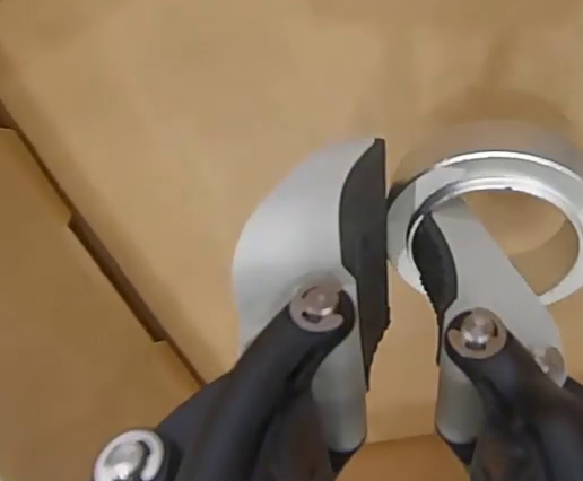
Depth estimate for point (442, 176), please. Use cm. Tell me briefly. Estimated at 11.8 cm.
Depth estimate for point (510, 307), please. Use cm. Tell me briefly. Estimated at 9.7 cm.
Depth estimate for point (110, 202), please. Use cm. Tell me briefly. Estimated at 20.6 cm.
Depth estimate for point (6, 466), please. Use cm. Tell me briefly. Estimated at 19.3 cm.
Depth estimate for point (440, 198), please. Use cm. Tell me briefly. Estimated at 12.1 cm.
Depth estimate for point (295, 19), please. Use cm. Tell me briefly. Estimated at 14.4 cm.
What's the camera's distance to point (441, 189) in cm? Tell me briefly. It's about 12.1 cm away.
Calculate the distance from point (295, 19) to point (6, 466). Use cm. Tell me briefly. Somewhere around 16.7 cm.
